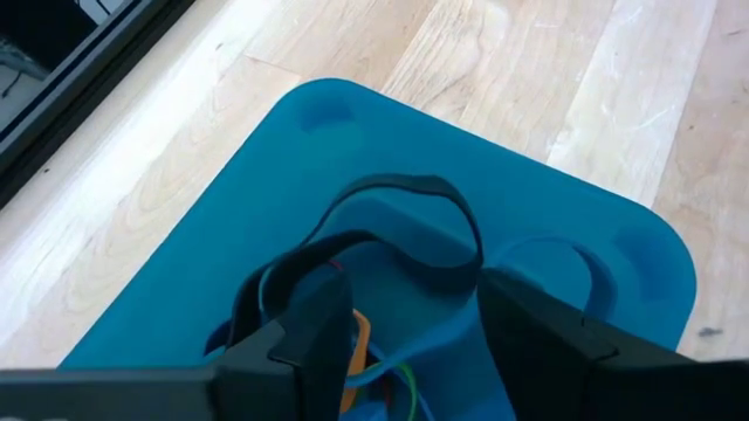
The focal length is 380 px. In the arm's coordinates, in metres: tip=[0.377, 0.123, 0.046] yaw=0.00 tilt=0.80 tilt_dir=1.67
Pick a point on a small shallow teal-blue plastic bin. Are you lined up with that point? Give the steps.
Small shallow teal-blue plastic bin: pixel (336, 135)
Spot straight below the gripper: (415, 314)
Offset right in the image: about -0.037 m
Offset up in the image: about 0.090 m
Image right, in the arm's axes = (cos(yaw), sin(yaw)) = (cos(0.00), sin(0.00)) = (1.000, 0.000)
Image up, in the arm's axes = (-sin(yaw), cos(yaw)) = (0.000, 1.000)
Move = offset right * image right + offset up * image up = -0.037 * (1.000, 0.000) + 0.090 * (0.000, 1.000) = (-0.037, 0.090) m
New position = tip + move = (0.377, 0.123) + (-0.037, 0.090) = (0.340, 0.213) m
Distance to move = sqrt((-0.037)^2 + 0.090^2) = 0.097 m
Lined up (within 0.02 m)? 0.097 >= 0.02, so no
